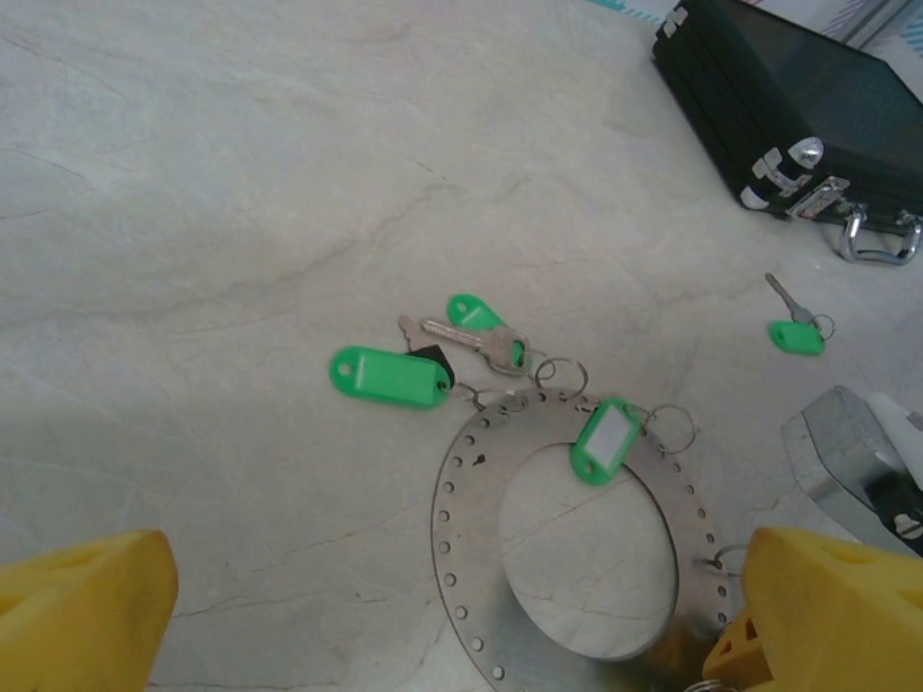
Operator: Is the black case located at [805, 121] supposed to come closer to the camera or go farther from the camera to get to the green-tagged key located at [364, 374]?
1: closer
2: farther
Robot: 1
Operator: In this photo, is the green-tagged key on the left or the right side of the gripper?
1: right
2: left
Robot: 2
Operator: Which way, right or left, should the black case located at [805, 121] be shifted to be centred horizontally in the image?
1: right
2: left
Robot: 2
Operator: To get the black case located at [805, 121] onto the green-tagged key, is the required image direction down or up?
1: down
2: up
Robot: 1
